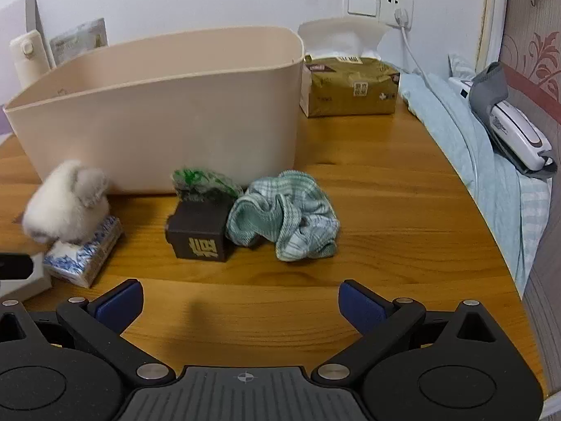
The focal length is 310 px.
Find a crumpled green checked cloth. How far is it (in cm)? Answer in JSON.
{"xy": [287, 214], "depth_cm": 20.6}
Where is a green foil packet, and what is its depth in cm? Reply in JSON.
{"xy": [203, 181], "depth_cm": 21.9}
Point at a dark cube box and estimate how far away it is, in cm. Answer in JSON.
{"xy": [201, 235], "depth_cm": 21.0}
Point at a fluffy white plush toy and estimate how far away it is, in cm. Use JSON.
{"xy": [63, 206], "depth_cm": 19.0}
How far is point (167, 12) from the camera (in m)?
0.602
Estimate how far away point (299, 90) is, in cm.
22.6
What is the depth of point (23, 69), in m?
0.399
